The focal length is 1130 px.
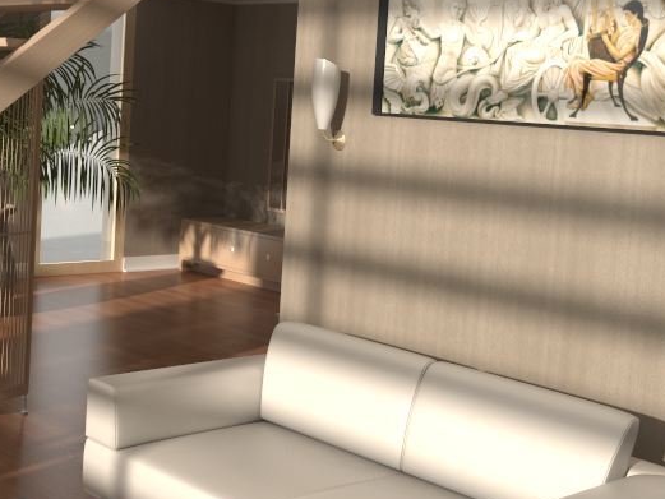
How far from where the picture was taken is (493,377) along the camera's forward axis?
3494mm

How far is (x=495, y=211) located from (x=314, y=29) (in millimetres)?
1167

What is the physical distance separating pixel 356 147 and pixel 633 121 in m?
1.23

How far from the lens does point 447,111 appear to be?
4.05 metres

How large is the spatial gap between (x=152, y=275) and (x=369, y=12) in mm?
5611

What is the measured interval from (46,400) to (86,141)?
7.07 feet

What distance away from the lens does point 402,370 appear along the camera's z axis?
12.1ft

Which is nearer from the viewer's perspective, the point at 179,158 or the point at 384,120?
the point at 384,120

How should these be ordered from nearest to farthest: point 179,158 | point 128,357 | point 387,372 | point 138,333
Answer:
point 387,372 < point 128,357 < point 138,333 < point 179,158

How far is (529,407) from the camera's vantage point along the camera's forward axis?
11.0 ft

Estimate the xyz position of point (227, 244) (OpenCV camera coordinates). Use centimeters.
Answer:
(-87, -4, 941)

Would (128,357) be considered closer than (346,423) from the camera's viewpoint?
No

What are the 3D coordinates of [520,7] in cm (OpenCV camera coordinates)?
(64, -82, 380)

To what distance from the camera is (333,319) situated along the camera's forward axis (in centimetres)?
455

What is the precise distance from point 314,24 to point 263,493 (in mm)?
2019

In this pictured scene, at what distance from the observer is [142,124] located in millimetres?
9578

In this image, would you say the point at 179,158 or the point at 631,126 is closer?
the point at 631,126

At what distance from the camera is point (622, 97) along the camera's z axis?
11.6ft

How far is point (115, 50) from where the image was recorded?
930 centimetres

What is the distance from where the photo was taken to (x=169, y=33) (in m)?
9.63

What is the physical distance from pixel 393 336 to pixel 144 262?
19.0 feet

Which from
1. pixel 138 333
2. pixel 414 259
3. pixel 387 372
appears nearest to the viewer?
pixel 387 372

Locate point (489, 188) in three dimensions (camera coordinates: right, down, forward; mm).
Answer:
(548, -215, 3954)
